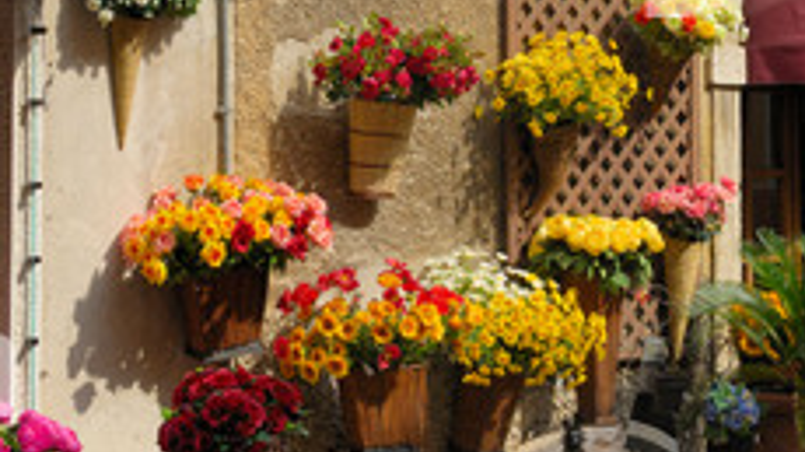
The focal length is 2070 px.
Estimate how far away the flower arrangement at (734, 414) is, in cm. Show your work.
Edges: (730, 378), (730, 442)
True span ≈ 30.1 cm
Span in the image = 442 − 378 = 64 px
Distance = focal length × true span ÷ span in the image = 2070 × 30.1 ÷ 64 = 973.5 cm
